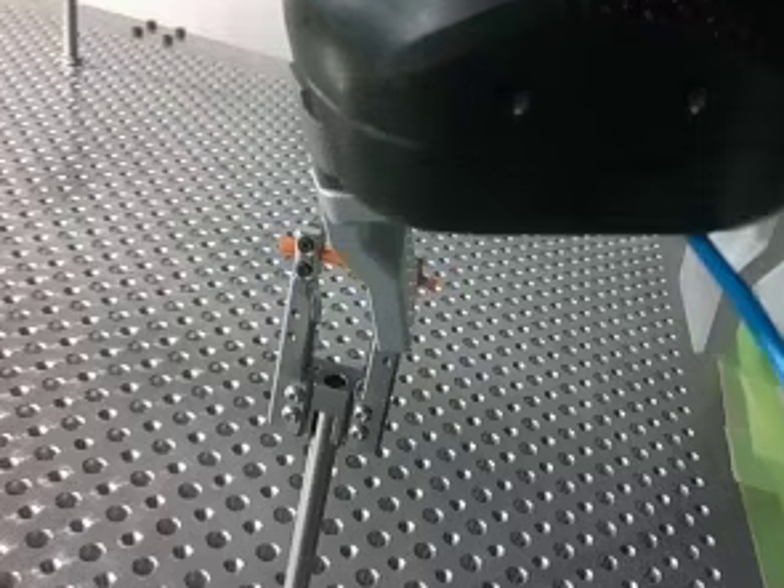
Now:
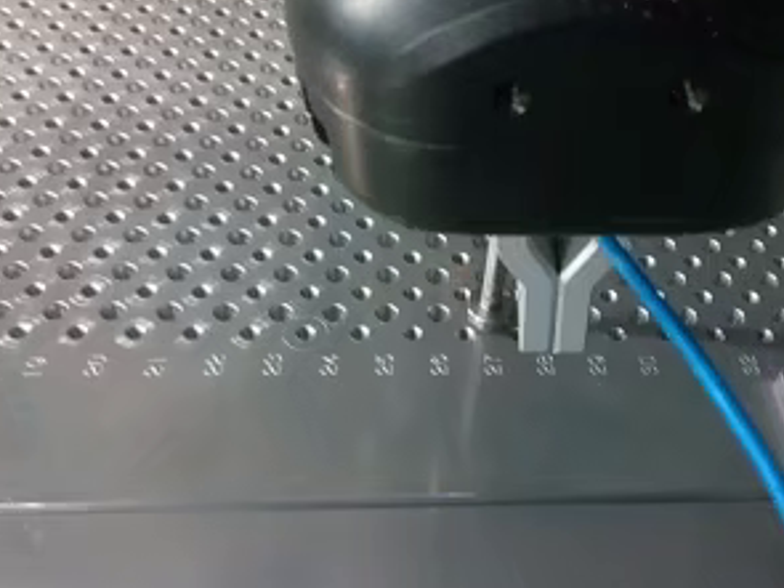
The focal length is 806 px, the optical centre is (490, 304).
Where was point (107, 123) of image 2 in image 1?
[10, 355]
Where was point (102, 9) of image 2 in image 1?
[73, 249]
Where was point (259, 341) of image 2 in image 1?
out of view
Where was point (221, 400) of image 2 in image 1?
out of view
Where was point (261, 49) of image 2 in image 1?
[198, 316]
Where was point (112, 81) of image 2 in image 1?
[41, 316]
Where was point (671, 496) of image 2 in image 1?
out of view
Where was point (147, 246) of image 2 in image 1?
out of view
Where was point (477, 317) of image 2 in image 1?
out of view
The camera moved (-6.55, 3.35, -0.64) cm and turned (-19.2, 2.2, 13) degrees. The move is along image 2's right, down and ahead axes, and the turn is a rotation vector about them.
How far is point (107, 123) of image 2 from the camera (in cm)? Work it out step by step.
Match in image 1: (10, 355)
Lens distortion: small
With the camera's turn undone = (10, 355) rotated by (19.2, -2.2, -13) degrees = (-46, 197)
Shift in x = -46 - 107 = -153 px
Pixels from centre = -46 - 490 = -536 px
Depth = (focal length · move right - pixels from centre · move ahead) / shift = (806 · (-6.55) - (-536) · (-0.64)) / (-153) = (-5279.3 - 343.04) / (-153) = -5622.34 / (-153) = 36.7 cm
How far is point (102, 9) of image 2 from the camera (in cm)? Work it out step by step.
Match in image 1: (73, 249)
Lens distortion: small
With the camera's turn undone = (73, 249) rotated by (19.2, -2.2, -13) degrees = (-29, 71)
Shift in x = -29 - 102 = -131 px
Pixels from centre = -29 - 490 = -519 px
Depth = (focal length · move right - pixels from centre · move ahead) / shift = (806 · (-6.55) - (-519) · (-0.64)) / (-131) = (-5279.3 - 332.16) / (-131) = -5611.46 / (-131) = 42.8 cm
